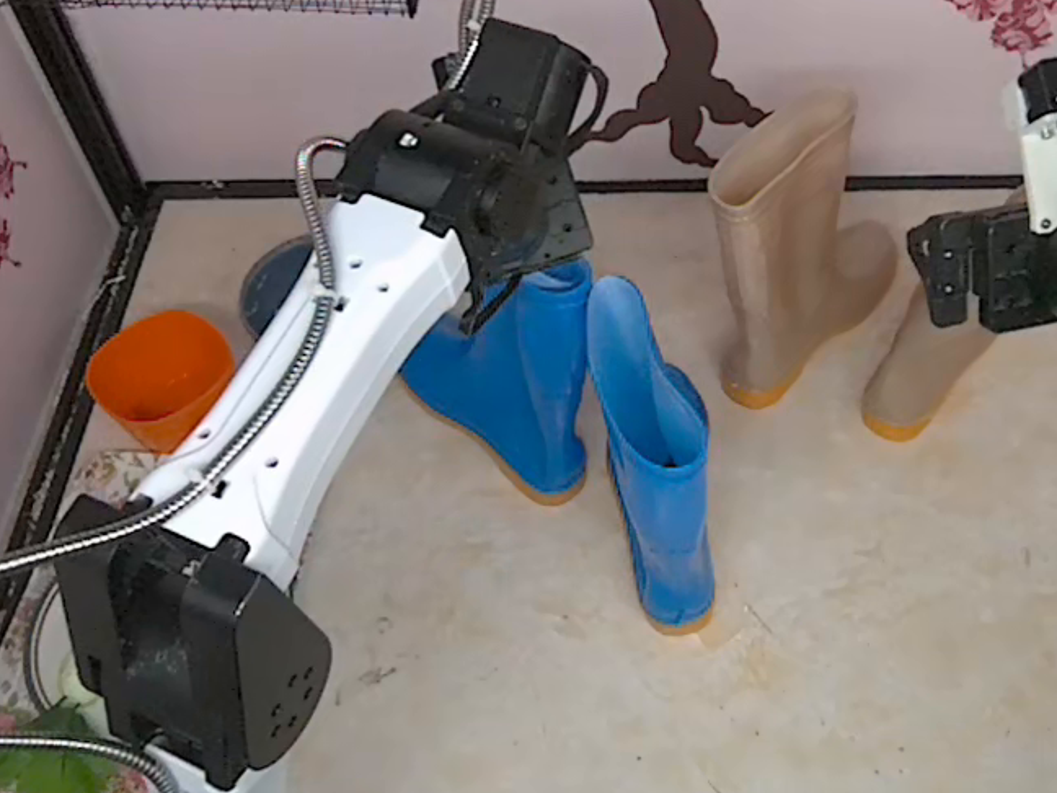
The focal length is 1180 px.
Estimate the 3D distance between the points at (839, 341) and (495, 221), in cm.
56.8
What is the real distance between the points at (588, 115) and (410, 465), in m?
0.46
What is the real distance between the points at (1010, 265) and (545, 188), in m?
0.29
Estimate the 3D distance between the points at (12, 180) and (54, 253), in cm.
7.3
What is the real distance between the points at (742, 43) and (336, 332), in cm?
73.6
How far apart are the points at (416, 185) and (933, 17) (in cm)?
72.7
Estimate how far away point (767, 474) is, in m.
1.02
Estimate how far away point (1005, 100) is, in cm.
66.6
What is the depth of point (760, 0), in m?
1.13
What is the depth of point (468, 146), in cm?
57.7
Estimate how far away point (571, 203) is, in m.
0.76
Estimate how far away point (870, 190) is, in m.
1.24
